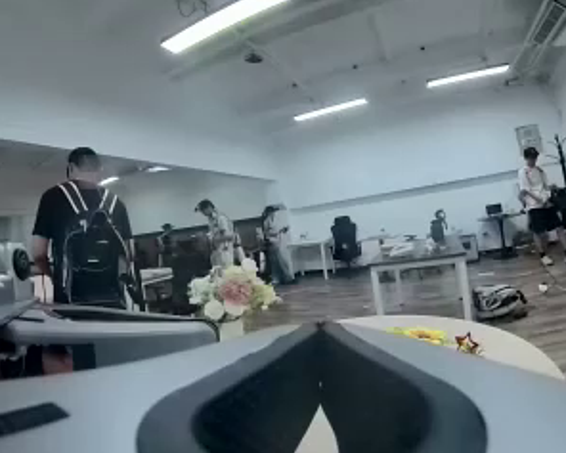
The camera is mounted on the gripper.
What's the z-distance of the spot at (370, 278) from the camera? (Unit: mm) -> Approx. 4568 millimetres
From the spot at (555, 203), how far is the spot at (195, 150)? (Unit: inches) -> Approx. 198 inches
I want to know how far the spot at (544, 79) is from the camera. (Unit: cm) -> Approx. 334 centimetres
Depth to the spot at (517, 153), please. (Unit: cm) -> Approx. 376 centimetres
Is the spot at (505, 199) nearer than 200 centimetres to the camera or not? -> No
